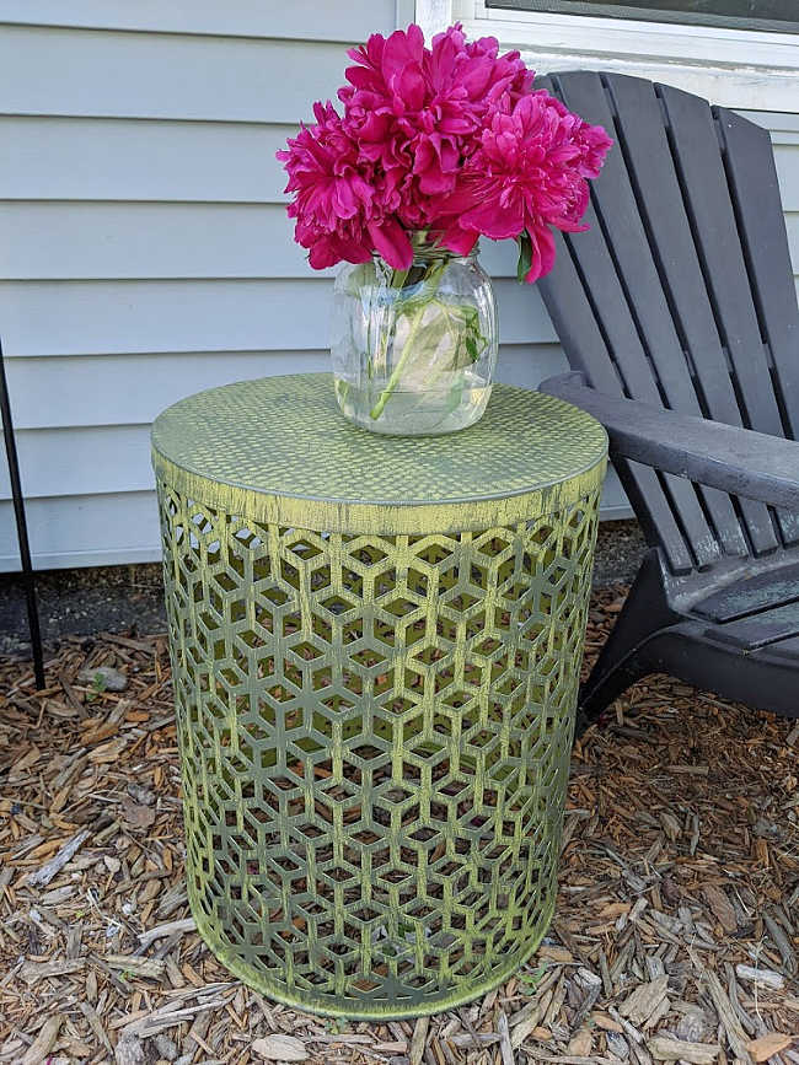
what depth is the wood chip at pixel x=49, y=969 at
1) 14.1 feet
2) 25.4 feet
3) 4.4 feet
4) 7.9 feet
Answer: 3)
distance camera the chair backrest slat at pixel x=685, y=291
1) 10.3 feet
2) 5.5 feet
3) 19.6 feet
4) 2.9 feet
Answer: 2)
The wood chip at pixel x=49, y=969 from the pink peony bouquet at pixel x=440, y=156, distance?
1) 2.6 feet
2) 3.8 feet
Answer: 1)
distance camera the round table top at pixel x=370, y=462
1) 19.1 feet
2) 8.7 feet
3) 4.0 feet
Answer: 3)
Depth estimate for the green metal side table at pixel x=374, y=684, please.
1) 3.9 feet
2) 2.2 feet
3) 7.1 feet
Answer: 1)
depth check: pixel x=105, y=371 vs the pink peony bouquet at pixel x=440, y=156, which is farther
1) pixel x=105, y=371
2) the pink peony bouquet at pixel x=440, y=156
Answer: 1)
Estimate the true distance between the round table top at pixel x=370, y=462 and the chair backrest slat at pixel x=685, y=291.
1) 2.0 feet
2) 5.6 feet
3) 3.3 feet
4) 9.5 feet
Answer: 1)
